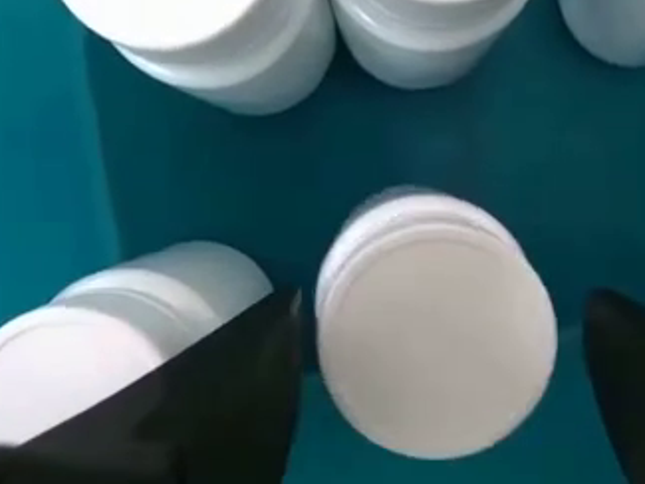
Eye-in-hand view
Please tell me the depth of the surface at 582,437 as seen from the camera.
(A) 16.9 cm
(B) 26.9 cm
A
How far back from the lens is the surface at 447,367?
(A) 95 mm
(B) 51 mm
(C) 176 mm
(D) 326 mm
A
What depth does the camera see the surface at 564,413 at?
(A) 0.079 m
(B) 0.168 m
B
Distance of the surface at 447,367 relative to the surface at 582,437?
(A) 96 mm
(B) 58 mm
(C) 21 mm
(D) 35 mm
A
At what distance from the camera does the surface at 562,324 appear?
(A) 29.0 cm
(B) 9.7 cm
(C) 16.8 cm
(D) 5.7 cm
C
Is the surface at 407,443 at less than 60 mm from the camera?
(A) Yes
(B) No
B
